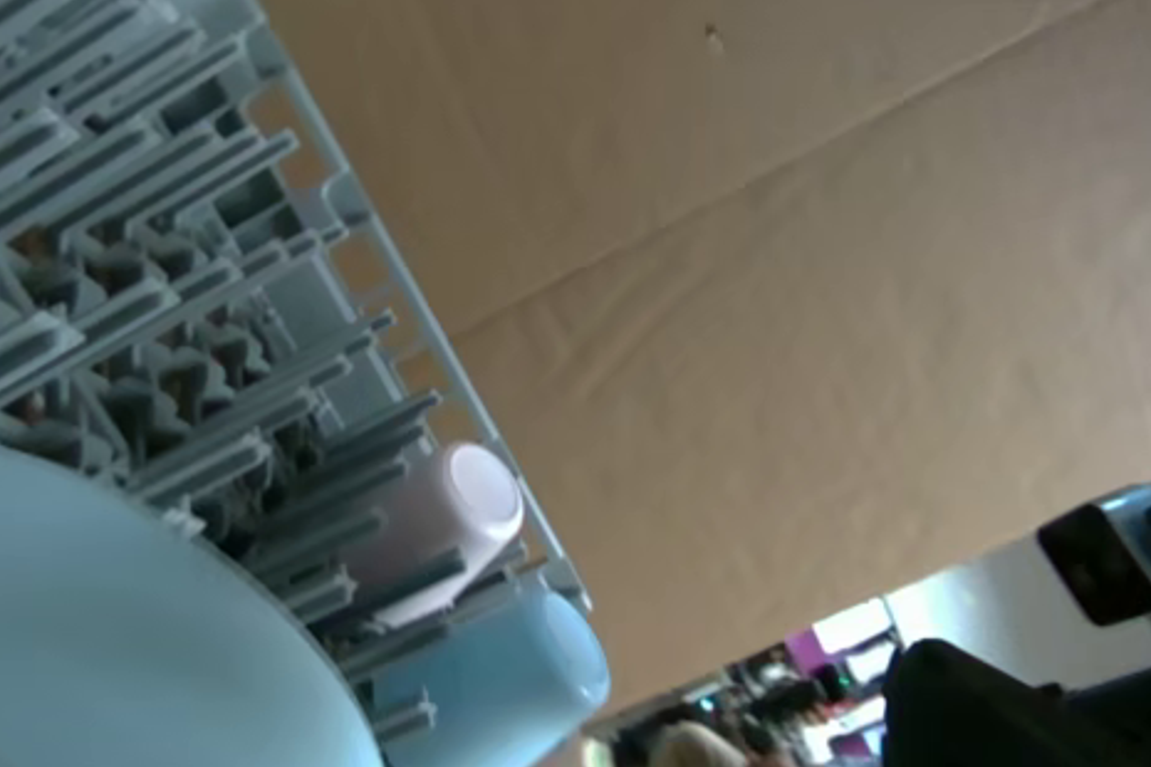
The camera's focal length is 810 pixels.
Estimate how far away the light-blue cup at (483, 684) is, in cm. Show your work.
Real size: about 6.3 cm
Endpoints: (453, 635), (533, 763)
Apparent size = sqrt((533 - 453)^2 + (763 - 635)^2) = 151 px
Distance from the camera = focal length * real size / apparent size = 810 * 6.3 / 151 = 33.8 cm
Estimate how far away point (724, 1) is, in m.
0.62
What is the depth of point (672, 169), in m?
0.66
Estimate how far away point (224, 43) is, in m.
0.42
